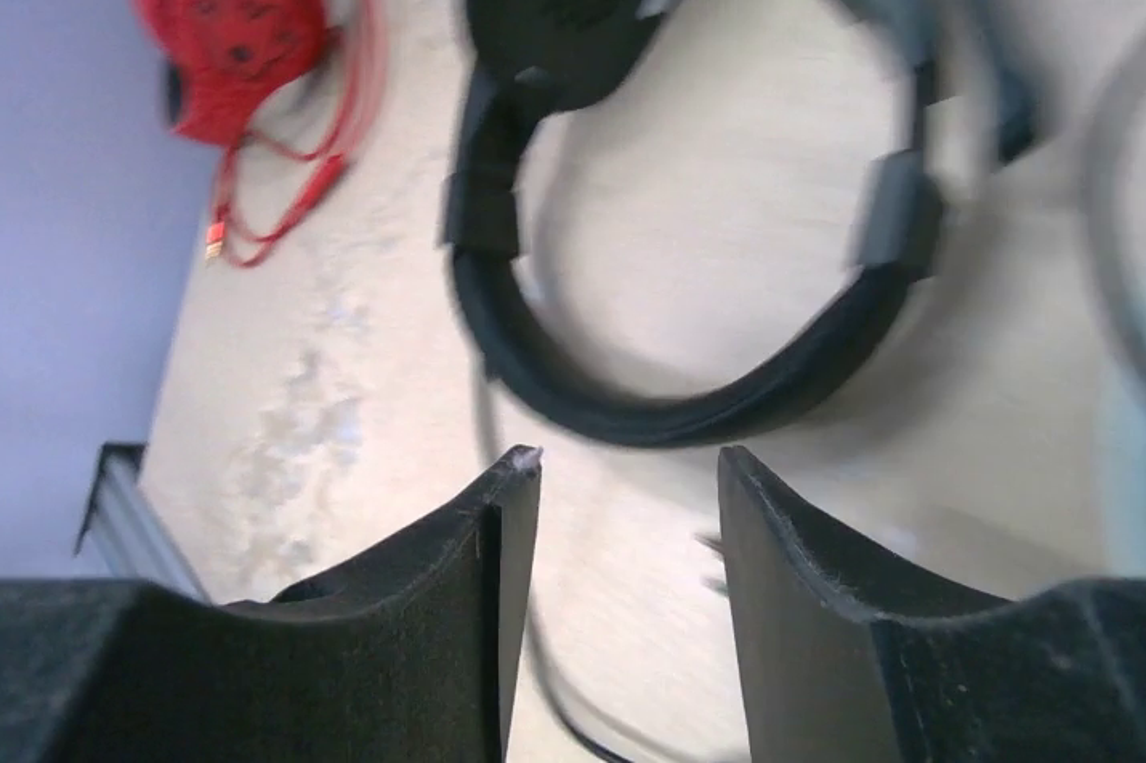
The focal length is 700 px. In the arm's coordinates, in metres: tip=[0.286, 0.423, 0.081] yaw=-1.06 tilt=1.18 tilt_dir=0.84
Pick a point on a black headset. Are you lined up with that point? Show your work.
Black headset: at (563, 42)
Spot straight below the gripper: (773, 472)
Gap right in the picture ≈ -0.049 m
Gap up in the picture ≈ 0.138 m
Picture right, in the arm's axes = (cos(yaw), sin(yaw)) = (cos(-1.06), sin(-1.06)) = (0.489, -0.872)
Picture up, in the arm's axes = (-sin(yaw), cos(yaw)) = (0.872, 0.489)
Move = gap right × picture right + gap up × picture up = -0.049 × (0.489, -0.872) + 0.138 × (0.872, 0.489) = (0.096, 0.110) m
Target = tip + move = (0.286, 0.423) + (0.096, 0.110) = (0.382, 0.533) m
Length of the move = √(0.096² + 0.110²) = 0.146 m
Lined up (within 0.02 m)? 0.146 ≥ 0.02, so no
